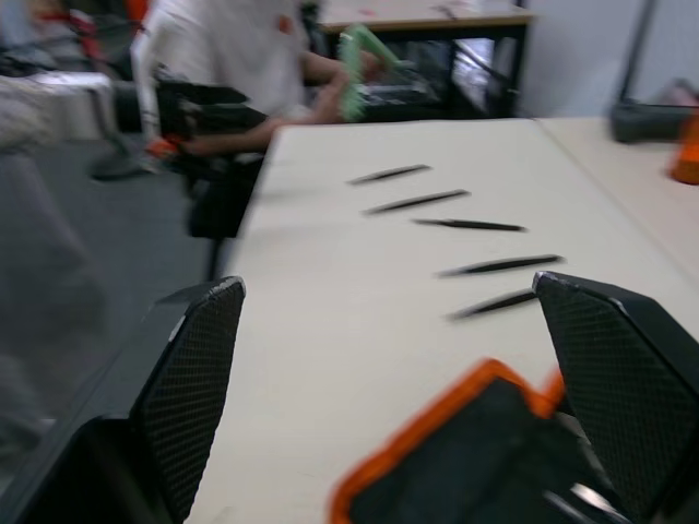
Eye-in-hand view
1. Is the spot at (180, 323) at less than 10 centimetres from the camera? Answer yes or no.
yes
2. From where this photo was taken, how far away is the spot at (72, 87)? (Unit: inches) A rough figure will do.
15 inches
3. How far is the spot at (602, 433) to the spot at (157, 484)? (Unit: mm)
75 millimetres
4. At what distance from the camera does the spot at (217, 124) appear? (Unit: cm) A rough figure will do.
41 centimetres
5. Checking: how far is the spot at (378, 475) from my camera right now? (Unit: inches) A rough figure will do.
8 inches
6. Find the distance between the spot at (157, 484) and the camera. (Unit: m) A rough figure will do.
0.06 metres
